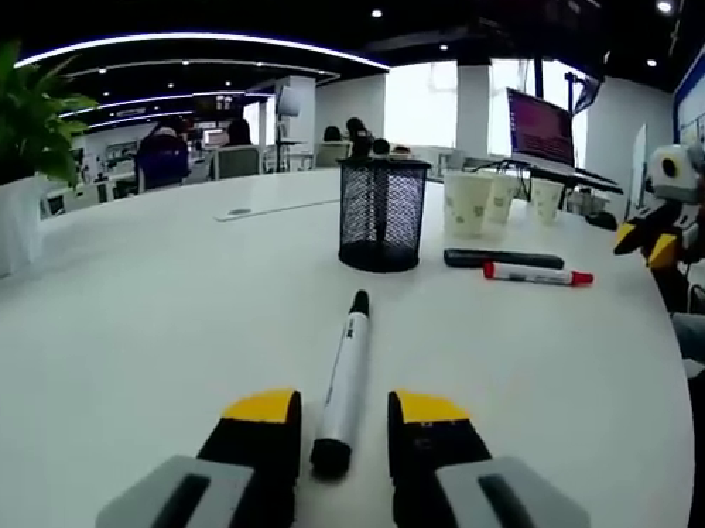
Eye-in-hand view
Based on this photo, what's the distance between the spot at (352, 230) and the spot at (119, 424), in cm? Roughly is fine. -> Close to 23 cm.
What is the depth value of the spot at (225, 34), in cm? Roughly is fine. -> 283 cm, roughly.
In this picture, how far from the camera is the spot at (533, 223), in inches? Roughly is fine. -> The depth is 20 in.
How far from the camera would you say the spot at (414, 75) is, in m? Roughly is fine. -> It's 4.68 m away.
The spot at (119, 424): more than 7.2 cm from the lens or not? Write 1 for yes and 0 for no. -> 1
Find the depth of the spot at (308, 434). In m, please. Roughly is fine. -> The camera is 0.11 m from the spot at (308, 434).
